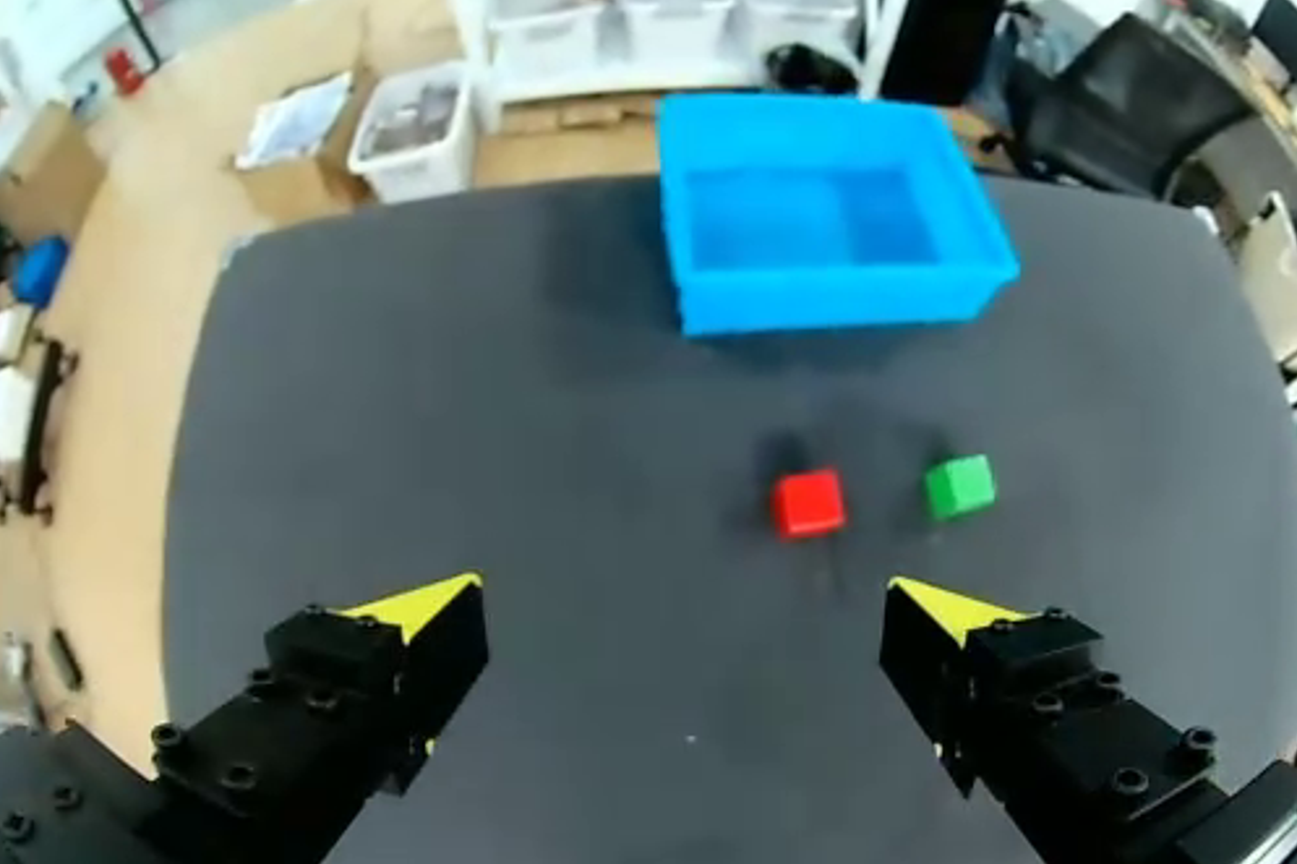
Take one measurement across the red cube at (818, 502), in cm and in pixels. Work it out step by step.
Actual size: about 3.9 cm
Edges: (774, 510), (843, 498)
Apparent size = sqrt((843 - 774)^2 + (510 - 498)^2) = 70 px
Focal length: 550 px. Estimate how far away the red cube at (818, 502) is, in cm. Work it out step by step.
Distance from the camera = focal length * actual size / apparent size = 550 * 3.9 / 70 = 30.6 cm
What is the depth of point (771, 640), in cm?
28.3
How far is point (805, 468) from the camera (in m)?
0.326
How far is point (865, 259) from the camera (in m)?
0.393
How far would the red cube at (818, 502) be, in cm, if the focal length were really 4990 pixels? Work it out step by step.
Distance from the camera = focal length * actual size / apparent size = 4990 * 3.9 / 70 = 278.0 cm
